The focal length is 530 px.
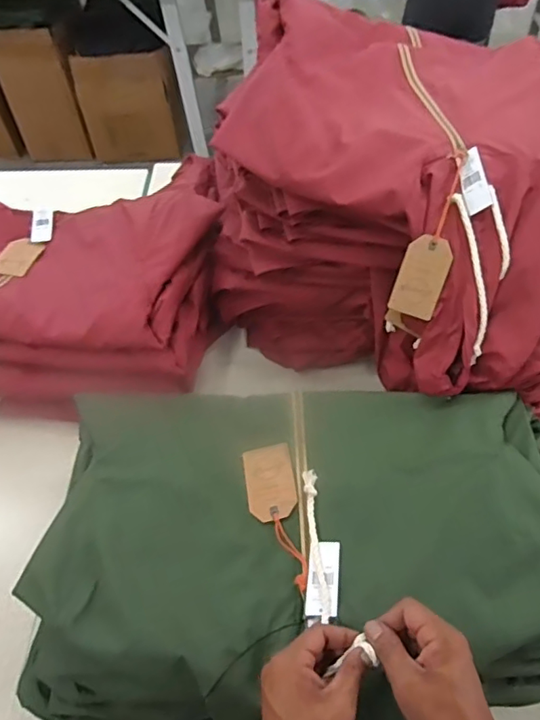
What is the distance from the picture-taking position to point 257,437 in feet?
2.216

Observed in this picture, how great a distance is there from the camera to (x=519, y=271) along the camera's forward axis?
0.656 metres

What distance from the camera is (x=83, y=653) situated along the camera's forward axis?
50.6cm

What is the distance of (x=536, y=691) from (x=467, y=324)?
42.7cm

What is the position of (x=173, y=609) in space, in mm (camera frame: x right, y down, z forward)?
(-96, 250, 506)

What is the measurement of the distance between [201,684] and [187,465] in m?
0.251

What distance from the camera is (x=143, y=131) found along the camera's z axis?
2.533m

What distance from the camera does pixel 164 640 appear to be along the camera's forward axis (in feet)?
1.590

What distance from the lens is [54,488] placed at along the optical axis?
2.650ft

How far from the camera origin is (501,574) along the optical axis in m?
0.503

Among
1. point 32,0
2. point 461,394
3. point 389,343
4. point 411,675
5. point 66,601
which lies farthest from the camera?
point 32,0

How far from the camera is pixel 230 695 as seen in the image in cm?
48.7

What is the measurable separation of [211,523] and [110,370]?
12.35 inches

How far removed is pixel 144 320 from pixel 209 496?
0.276 meters

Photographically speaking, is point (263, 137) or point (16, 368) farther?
point (16, 368)

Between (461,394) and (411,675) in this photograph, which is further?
(461,394)

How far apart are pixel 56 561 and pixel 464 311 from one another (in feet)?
1.849

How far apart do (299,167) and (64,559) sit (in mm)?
540

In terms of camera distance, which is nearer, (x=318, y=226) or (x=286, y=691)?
(x=286, y=691)

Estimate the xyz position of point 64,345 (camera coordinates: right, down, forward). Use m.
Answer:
(-0.287, -0.015, 0.782)

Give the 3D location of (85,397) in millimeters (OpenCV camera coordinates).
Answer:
(-238, 54, 711)

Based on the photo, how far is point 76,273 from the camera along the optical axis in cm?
83.1

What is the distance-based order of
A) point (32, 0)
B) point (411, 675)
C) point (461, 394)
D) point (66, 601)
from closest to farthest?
point (411, 675) < point (66, 601) < point (461, 394) < point (32, 0)
